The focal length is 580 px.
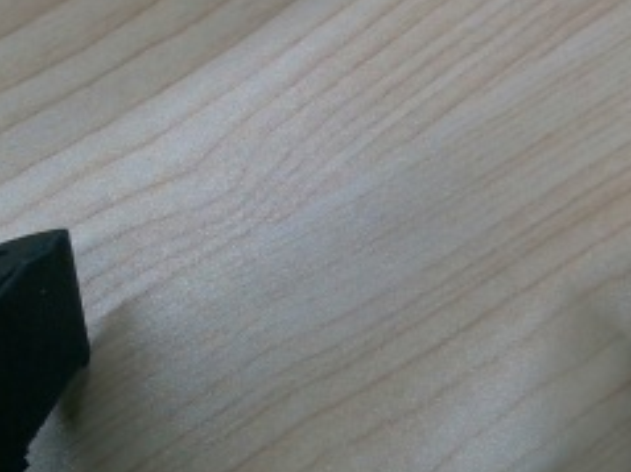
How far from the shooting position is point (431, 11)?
0.424 feet

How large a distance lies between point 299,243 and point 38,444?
5.5 cm

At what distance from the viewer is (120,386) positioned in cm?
9.6

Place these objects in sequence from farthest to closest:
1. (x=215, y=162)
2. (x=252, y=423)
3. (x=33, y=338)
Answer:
1. (x=215, y=162)
2. (x=252, y=423)
3. (x=33, y=338)

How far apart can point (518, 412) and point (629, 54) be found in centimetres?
8.3

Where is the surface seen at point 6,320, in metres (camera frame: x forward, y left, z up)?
(0.066, 0.036, -0.010)

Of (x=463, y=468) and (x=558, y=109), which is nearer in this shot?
(x=463, y=468)

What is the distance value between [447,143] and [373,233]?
0.025 m

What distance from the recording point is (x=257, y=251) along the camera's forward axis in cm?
10.6

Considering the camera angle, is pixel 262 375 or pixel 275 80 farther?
pixel 275 80

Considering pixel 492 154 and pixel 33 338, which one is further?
pixel 492 154

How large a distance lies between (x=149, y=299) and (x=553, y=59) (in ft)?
0.319

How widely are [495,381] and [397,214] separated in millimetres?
35

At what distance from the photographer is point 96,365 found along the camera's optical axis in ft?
0.319

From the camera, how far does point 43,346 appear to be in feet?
0.241

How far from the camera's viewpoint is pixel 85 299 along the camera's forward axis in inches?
4.03

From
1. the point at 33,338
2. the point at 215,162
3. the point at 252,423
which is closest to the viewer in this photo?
the point at 33,338

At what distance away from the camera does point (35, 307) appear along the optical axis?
7.2 cm

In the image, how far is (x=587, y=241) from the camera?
107mm

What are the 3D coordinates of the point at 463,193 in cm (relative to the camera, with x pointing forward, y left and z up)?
(11.1, -2.9, 0.8)

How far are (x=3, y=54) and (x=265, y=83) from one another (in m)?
0.056

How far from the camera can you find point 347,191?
4.37 inches

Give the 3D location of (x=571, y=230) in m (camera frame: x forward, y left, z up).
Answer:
(0.108, -0.049, 0.001)
